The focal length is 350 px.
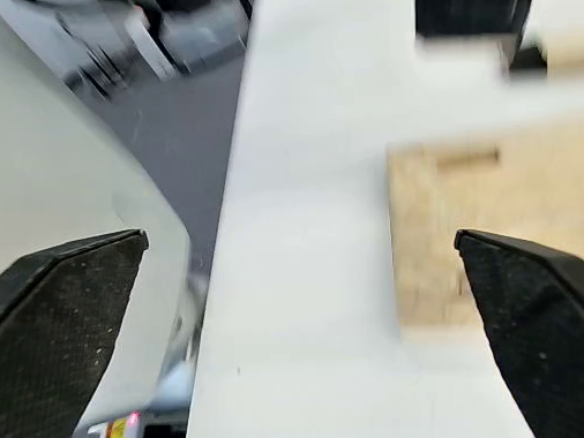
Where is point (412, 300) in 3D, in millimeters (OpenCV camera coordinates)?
(69, 46, 197)

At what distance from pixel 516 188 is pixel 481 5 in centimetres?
12.6

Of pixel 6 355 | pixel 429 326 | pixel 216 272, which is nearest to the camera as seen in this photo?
pixel 6 355

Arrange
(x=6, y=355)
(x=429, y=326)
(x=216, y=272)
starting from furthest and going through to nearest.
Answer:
(x=216, y=272) > (x=429, y=326) > (x=6, y=355)

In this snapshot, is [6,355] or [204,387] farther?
[204,387]

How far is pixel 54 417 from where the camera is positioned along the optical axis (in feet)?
0.214

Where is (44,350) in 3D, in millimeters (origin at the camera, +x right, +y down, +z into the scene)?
(-44, 23, 64)

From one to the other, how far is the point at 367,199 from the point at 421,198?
0.120 feet

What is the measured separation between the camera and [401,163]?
0.246 meters

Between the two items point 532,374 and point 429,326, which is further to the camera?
point 429,326

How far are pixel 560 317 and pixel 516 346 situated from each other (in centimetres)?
1.5

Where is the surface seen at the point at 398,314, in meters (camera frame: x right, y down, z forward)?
(0.061, 0.054, 0.197)

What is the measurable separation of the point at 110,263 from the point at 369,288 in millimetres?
160

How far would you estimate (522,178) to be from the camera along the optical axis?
209 mm

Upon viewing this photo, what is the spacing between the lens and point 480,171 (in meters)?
0.221

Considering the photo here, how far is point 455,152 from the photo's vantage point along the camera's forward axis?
234 millimetres

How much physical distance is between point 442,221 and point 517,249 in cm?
15.0

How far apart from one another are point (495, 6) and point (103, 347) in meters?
0.155

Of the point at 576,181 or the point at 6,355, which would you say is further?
the point at 576,181

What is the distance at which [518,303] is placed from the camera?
0.232 ft

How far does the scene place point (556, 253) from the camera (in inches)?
2.63

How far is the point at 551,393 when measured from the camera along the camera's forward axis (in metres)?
0.062

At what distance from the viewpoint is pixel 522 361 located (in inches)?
2.74
